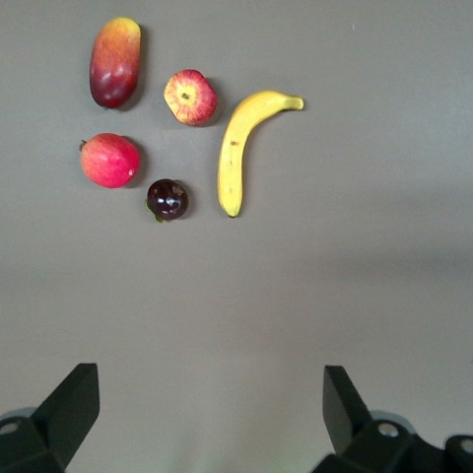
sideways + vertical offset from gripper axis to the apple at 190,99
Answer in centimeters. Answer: The in-plane displacement from the gripper axis to the apple at 190,99 amounts to 4.8 centimeters to the left and 21.7 centimeters up.
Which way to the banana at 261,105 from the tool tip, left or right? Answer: From what I can see, right.
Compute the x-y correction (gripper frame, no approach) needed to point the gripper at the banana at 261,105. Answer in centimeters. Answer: Shift 4.6 centimeters to the right and 21.4 centimeters up.
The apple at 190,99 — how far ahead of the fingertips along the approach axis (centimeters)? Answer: 35.4 centimeters forward.
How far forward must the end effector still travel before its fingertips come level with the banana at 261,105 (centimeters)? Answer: About 37.6 centimeters, forward only.
